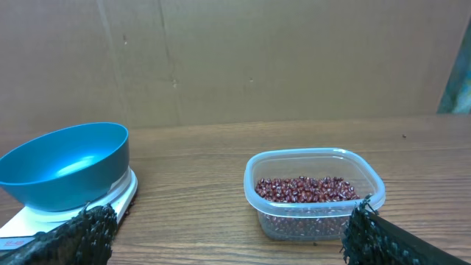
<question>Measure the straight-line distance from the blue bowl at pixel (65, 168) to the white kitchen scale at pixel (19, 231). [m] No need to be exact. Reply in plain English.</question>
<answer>0.11 m</answer>
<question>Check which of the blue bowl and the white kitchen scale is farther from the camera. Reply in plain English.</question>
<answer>The blue bowl is more distant.</answer>
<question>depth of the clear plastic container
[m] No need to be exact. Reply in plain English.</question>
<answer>Roughly 0.26 m from the viewpoint.</answer>
